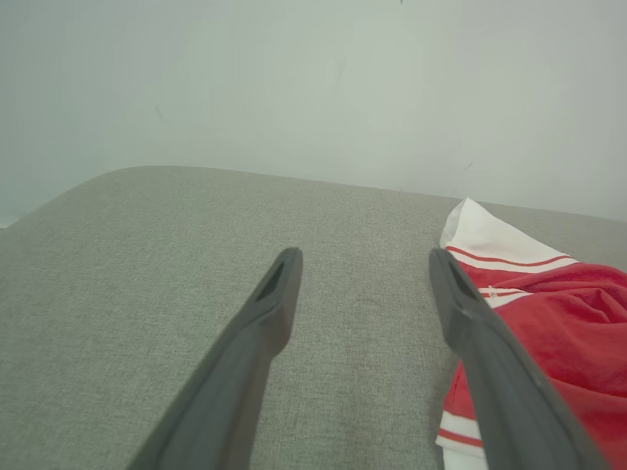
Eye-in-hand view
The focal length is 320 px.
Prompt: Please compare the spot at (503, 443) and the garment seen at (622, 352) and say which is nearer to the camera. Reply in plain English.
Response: The spot at (503, 443) is the nearer one.

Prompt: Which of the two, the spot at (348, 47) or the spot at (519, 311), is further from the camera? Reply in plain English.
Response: The spot at (348, 47) is the more distant one.

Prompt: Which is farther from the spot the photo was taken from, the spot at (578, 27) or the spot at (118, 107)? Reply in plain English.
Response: The spot at (118, 107) is farther.

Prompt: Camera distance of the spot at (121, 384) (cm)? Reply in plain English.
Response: It's roughly 19.6 cm from the lens.

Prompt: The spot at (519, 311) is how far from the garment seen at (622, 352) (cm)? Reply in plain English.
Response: My estimate is 6.8 cm.

